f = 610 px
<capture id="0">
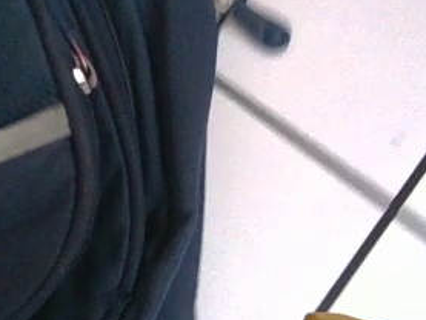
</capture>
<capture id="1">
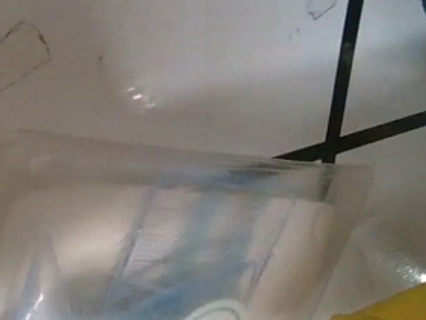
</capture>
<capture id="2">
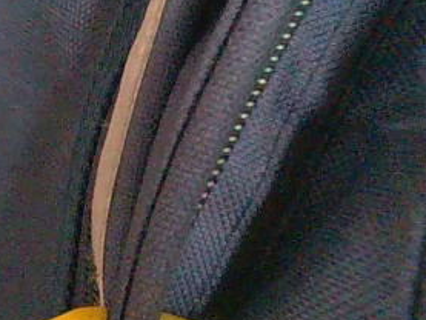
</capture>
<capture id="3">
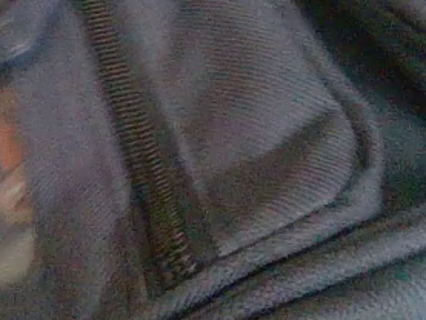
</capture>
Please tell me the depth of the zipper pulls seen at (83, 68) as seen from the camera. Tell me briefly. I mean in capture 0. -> I'd say 18.7 centimeters.
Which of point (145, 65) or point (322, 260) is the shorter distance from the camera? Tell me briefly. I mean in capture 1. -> Going with point (145, 65).
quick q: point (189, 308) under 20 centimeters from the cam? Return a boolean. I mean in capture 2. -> true
